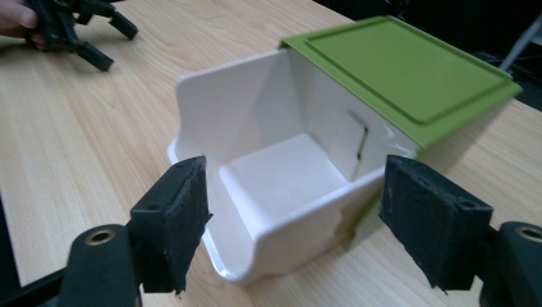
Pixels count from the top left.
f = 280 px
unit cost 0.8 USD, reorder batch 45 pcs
1. Tell me if the spot at pixel (x=175, y=35) is nearer to the camera than 80 cm. Yes or no?
yes
2. How far off is the white bin at (x=275, y=173) from whoever took this picture? In centimetres, please. Number only.
29.6
3. What's the range from the camera to the spot at pixel (x=278, y=32)? In centimetres, please. Number only.
51.2
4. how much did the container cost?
Can't tell its price from the photo.
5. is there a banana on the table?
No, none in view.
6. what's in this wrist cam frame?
A white open container with a green panel at one end sits on a light wood-grain table between two black gripper fingers, with part of a hand and another black device at the upper left.
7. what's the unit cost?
0.8 USD
